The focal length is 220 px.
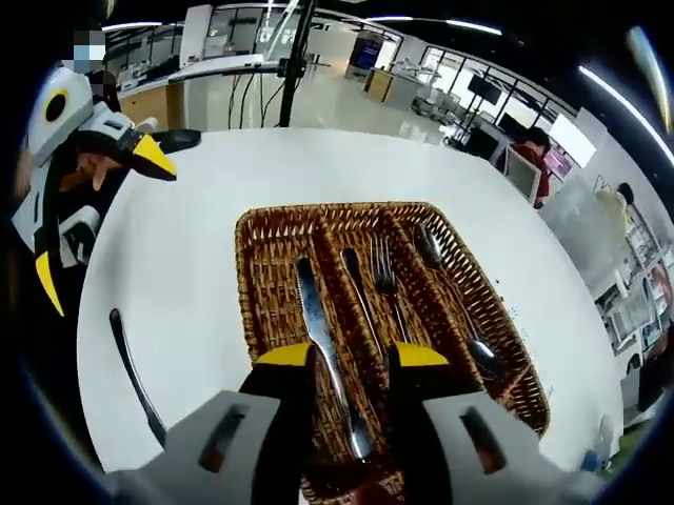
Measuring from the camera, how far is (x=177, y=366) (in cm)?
12.9

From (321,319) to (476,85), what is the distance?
4.183m

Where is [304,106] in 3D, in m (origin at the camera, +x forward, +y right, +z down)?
(2.862, -0.672, -2.094)

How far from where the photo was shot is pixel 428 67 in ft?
12.813

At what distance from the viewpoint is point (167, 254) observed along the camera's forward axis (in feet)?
0.635

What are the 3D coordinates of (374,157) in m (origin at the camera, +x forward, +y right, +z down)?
(0.448, 0.054, -0.187)

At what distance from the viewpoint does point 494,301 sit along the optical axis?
21.4 cm

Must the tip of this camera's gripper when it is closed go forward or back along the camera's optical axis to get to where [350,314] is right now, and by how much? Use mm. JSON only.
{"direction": "forward", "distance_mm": 49}

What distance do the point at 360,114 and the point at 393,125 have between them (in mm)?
569

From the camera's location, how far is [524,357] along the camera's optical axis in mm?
166

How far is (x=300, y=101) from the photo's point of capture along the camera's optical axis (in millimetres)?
3032

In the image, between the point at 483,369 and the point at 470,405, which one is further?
the point at 483,369

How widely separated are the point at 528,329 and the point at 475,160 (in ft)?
2.268

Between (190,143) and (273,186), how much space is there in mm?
233

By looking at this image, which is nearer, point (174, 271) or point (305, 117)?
point (174, 271)

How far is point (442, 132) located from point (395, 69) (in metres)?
2.071

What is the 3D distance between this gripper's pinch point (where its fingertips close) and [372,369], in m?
0.047

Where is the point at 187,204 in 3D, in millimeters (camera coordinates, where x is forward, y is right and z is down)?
(247, -225, -56)

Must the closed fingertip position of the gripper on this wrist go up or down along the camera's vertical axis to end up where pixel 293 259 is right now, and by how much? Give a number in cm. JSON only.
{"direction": "up", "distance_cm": 3.9}

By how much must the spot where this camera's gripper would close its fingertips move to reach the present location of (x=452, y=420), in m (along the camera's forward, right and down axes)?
(-0.082, 0.020, -0.002)

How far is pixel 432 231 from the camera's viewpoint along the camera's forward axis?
0.297m

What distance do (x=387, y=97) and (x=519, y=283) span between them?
4694 millimetres

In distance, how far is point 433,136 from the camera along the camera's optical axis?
347.3 cm

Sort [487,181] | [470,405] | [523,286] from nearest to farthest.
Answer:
[470,405], [523,286], [487,181]

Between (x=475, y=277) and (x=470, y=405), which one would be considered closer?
(x=470, y=405)

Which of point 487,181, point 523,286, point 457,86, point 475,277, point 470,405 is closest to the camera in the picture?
point 470,405

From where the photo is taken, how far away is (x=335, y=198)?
32.6cm
